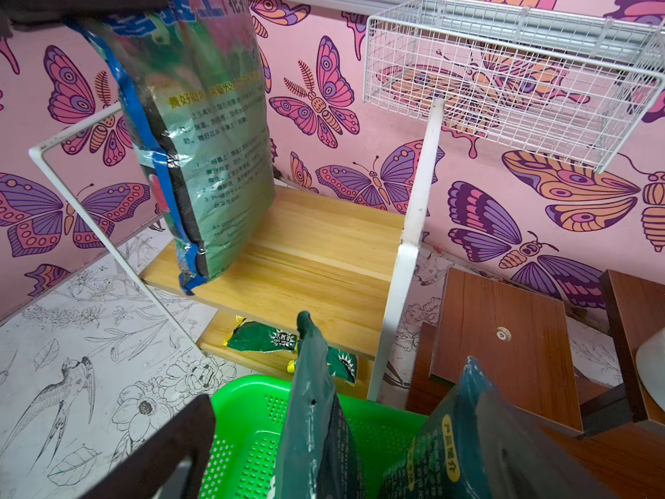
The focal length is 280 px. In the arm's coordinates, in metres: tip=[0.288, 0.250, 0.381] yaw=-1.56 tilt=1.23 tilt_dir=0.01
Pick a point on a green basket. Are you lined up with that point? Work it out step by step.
Green basket: pixel (248, 404)
Where the gripper would land if lowered vertically: (343, 460)
Gap right in the image ≈ -0.122 m
Gap up in the image ≈ 0.092 m
Image right, in the arm's axes = (cos(yaw), sin(yaw)) = (cos(-1.56), sin(-1.56)) = (0.011, -1.000)
Image up, in the arm's axes = (-sin(yaw), cos(yaw)) = (1.000, 0.011)
Move = gap right * image right + gap up * image up = -0.122 * (0.011, -1.000) + 0.092 * (1.000, 0.011) = (0.091, 0.123) m
New position = tip + move = (0.288, 0.250) + (0.091, 0.123) = (0.379, 0.373) m
Distance to move = sqrt(0.091^2 + 0.123^2) = 0.153 m
Lined up (within 0.02 m)? 0.153 >= 0.02, so no
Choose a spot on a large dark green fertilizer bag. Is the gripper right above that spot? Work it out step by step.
Large dark green fertilizer bag: pixel (181, 55)
Where the gripper would land if lowered vertically: (343, 460)
Gap right in the image ≈ -0.105 m
Gap up in the image ≈ 0.167 m
Image right, in the arm's axes = (cos(yaw), sin(yaw)) = (cos(-1.56), sin(-1.56)) = (0.011, -1.000)
Image up, in the arm's axes = (-sin(yaw), cos(yaw)) = (1.000, 0.011)
Move = gap right * image right + gap up * image up = -0.105 * (0.011, -1.000) + 0.167 * (1.000, 0.011) = (0.166, 0.107) m
New position = tip + move = (0.288, 0.250) + (0.166, 0.107) = (0.454, 0.357) m
Distance to move = sqrt(0.166^2 + 0.107^2) = 0.197 m
Lined up (within 0.02 m)? 0.197 >= 0.02, so no
